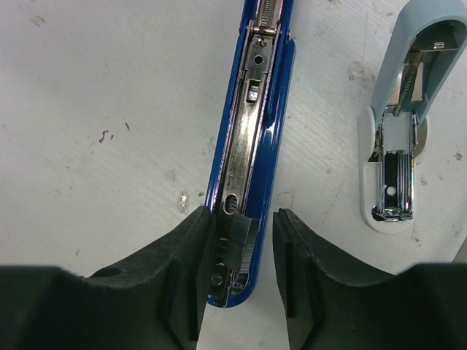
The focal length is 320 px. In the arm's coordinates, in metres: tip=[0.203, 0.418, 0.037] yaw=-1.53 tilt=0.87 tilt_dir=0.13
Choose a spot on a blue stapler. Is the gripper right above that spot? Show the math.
Blue stapler: at (238, 197)
Going straight down, the gripper lands at: (243, 213)
Gap right in the picture ≈ -0.003 m
Gap up in the picture ≈ 0.007 m
Picture right, in the arm's axes = (cos(yaw), sin(yaw)) = (cos(-1.53), sin(-1.53)) = (0.041, -0.999)
Picture up, in the arm's axes = (-sin(yaw), cos(yaw)) = (0.999, 0.041)
Move = gap right * picture right + gap up * picture up = -0.003 * (0.041, -0.999) + 0.007 * (0.999, 0.041) = (0.007, 0.003) m
New position = tip + move = (0.203, 0.418) + (0.007, 0.003) = (0.210, 0.421) m
Distance to move = sqrt(0.007^2 + 0.003^2) = 0.008 m
Lined up (within 0.02 m)? 0.008 < 0.02, so yes
